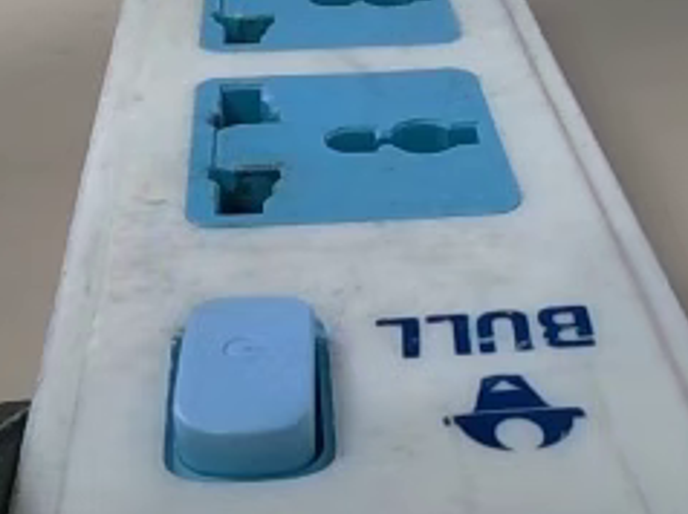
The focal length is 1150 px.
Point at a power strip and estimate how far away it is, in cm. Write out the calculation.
Pixel: (371, 365)
Endpoints: (38, 389), (672, 295)
Size in the image = √((672 - 38)² + (389 - 295)²) = 641 px
Physical size ≈ 5.1 cm
Depth = focal length × physical size / size in the image = 1150 × 5.1 / 641 = 9.1 cm
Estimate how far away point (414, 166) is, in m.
0.11
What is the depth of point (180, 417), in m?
0.08
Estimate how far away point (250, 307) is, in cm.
8.7
